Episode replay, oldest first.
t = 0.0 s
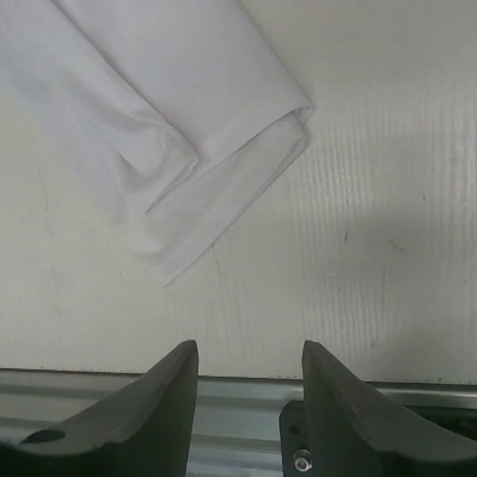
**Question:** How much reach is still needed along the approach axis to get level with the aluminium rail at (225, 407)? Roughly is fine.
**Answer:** Looks like 0.06 meters.

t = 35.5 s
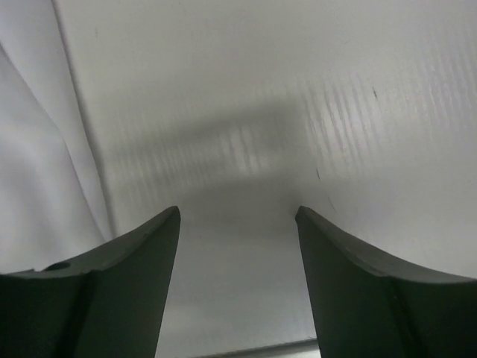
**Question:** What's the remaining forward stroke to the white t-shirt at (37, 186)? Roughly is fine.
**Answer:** About 0.03 meters along the axis.

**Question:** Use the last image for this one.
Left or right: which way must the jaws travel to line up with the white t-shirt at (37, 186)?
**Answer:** Confirmed: left.

